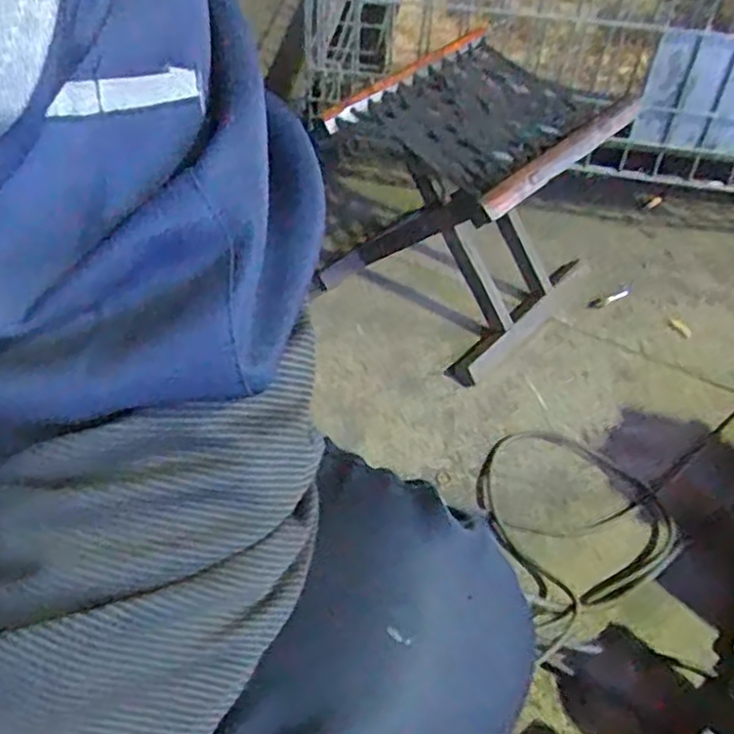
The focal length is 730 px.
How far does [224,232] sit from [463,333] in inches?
32.18

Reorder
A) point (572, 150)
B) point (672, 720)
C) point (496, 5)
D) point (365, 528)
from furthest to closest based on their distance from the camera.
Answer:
1. point (496, 5)
2. point (572, 150)
3. point (672, 720)
4. point (365, 528)

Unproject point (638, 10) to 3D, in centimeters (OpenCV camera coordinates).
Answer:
(43.6, -57.2, 117.3)

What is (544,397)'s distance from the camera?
92.7 centimetres

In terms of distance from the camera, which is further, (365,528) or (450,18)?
(450,18)

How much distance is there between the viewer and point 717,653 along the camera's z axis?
719mm

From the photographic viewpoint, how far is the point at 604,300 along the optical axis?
1020 mm

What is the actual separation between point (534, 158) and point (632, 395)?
1.130ft

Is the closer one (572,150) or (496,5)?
(572,150)

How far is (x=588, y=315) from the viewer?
1.03 metres

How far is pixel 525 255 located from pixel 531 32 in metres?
0.59

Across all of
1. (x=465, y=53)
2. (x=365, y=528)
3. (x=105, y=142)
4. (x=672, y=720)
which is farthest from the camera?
(x=465, y=53)

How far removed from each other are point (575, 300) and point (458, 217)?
284 millimetres

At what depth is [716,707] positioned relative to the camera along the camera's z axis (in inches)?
26.90

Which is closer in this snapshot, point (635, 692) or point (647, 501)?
point (635, 692)

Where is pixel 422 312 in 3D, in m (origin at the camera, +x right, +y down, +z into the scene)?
(0.076, -0.074, 1.004)

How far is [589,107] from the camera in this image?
835mm

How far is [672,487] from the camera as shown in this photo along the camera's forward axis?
2.641 ft

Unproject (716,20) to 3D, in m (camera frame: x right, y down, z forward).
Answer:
(0.490, -0.484, 1.024)

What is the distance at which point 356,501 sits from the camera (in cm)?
26.5

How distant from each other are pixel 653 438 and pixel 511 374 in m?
0.19

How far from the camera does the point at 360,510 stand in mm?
261

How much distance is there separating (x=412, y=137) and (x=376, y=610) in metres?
0.71
